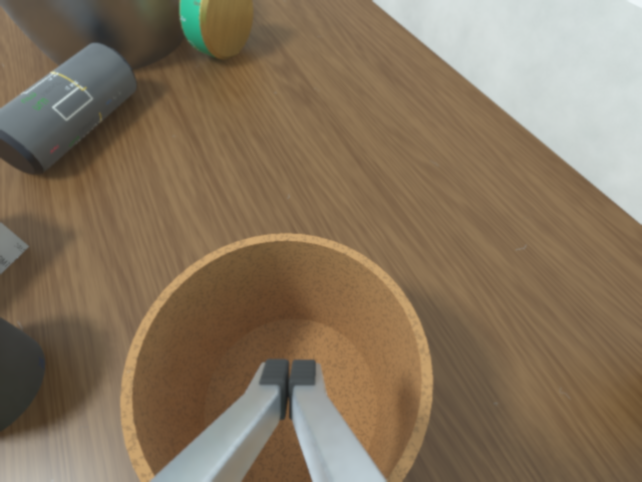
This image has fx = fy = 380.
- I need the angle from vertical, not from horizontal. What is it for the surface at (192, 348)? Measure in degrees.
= 6
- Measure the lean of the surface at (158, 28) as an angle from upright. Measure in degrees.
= 12
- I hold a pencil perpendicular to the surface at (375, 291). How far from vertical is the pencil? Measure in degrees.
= 89
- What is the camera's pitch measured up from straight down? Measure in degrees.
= 34
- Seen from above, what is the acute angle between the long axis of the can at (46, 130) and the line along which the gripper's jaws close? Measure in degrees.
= 68
